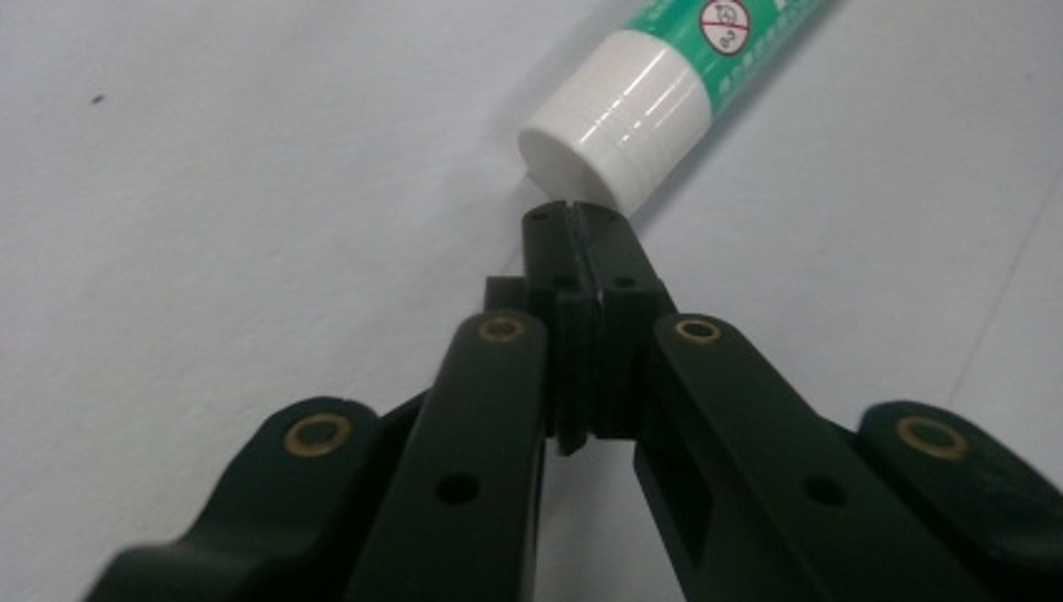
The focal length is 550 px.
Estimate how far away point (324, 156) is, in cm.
11.1
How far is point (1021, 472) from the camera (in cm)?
5.7
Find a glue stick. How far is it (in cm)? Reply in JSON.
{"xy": [625, 119], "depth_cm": 9.7}
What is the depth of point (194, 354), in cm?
10.4
